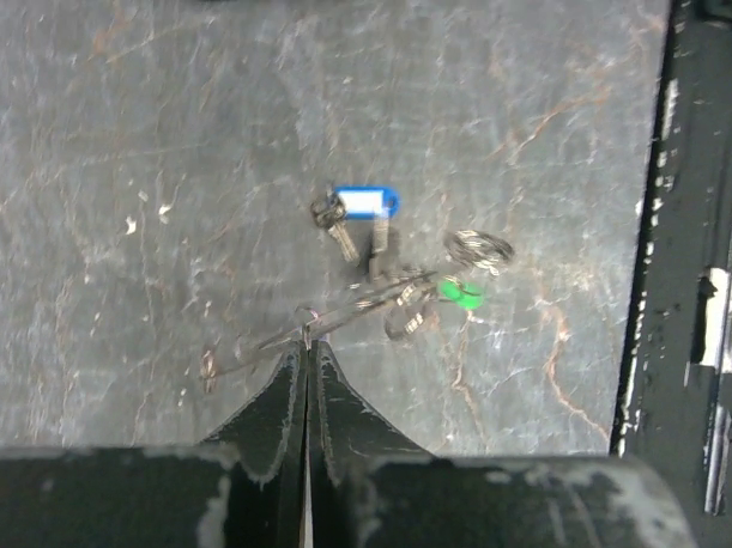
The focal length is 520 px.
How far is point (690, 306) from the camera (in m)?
0.360
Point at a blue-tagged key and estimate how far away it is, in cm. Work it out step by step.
Position in the image: (368, 200)
Edge pixels: (343, 202), (398, 202)
Size in pixels = 398 - 343 = 55 px
True size ~ 3.9 cm
Depth = focal length * true size / size in pixels = 520 * 3.9 / 55 = 36.9 cm
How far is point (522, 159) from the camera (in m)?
0.368
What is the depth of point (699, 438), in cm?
35.0
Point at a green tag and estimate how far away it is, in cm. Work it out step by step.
Position in the image: (466, 296)
Edge pixels: (443, 281), (480, 304)
Size in pixels = sqrt((480 - 443)**2 + (304 - 281)**2) = 44 px
True size ~ 3.0 cm
Depth = focal length * true size / size in pixels = 520 * 3.0 / 44 = 35.5 cm
